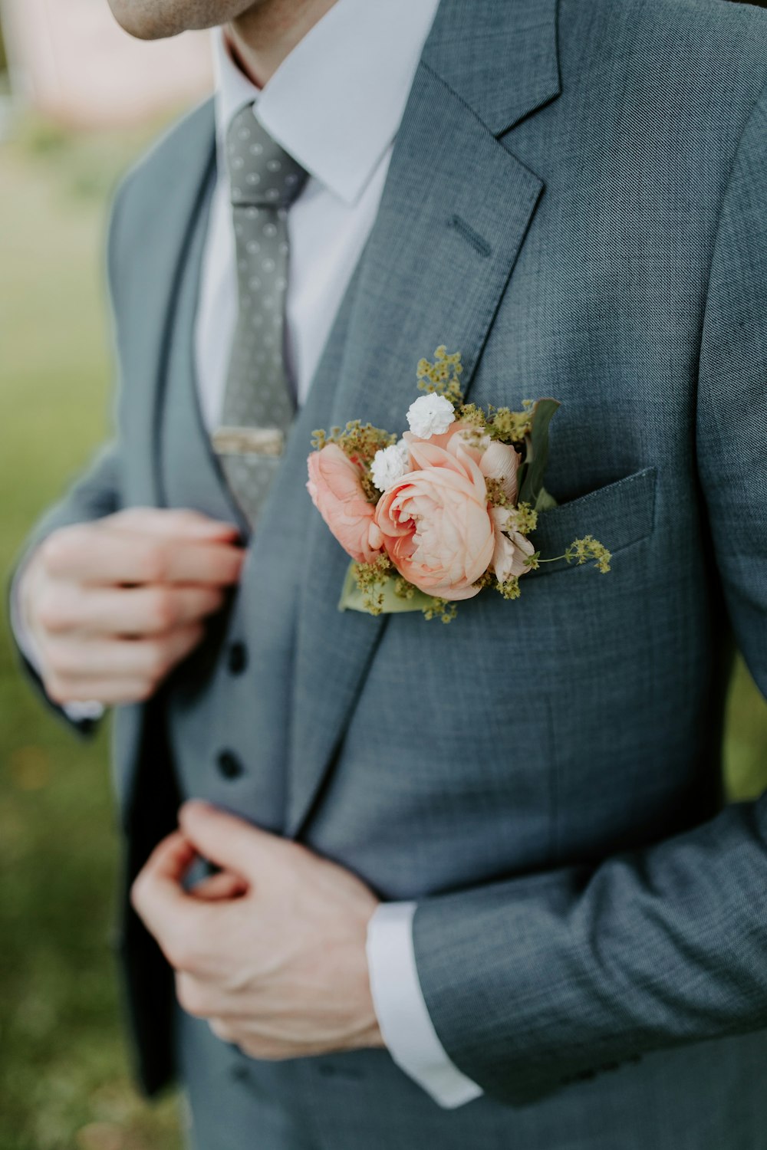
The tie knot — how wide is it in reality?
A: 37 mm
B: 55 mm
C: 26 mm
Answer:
A
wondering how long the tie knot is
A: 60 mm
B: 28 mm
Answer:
A
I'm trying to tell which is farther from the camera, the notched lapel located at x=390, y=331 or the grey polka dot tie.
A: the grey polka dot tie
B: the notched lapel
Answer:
A
